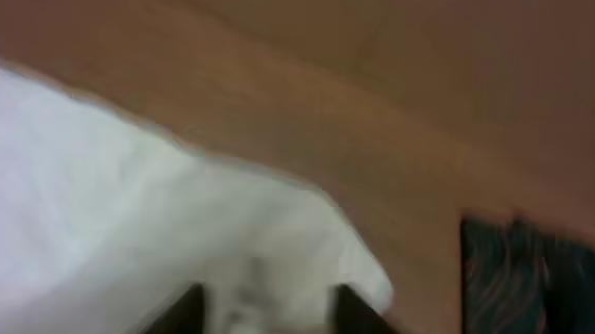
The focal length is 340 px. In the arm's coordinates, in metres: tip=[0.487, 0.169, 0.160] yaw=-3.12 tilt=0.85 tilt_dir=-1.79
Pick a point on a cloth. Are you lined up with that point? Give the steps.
Cloth: pixel (95, 217)
Spot straight below the gripper: (207, 307)
Error right in the picture ≈ -0.088 m
Error up in the picture ≈ 0.061 m
Picture right, in the arm's axes = (cos(yaw), sin(yaw)) = (cos(-3.12), sin(-3.12)) = (-1.000, -0.022)
Picture up, in the arm's axes = (-sin(yaw), cos(yaw)) = (0.022, -1.000)
Move = error right × picture right + error up × picture up = -0.088 × (-1.000, -0.022) + 0.061 × (0.022, -1.000) = (0.089, -0.059) m
Goal = tip + move = (0.487, 0.169) + (0.089, -0.059) = (0.576, 0.110) m
Length of the move = √(0.089² + (-0.059)²) = 0.107 m
Lined up (within 0.02 m)? 0.107 ≥ 0.02, so no
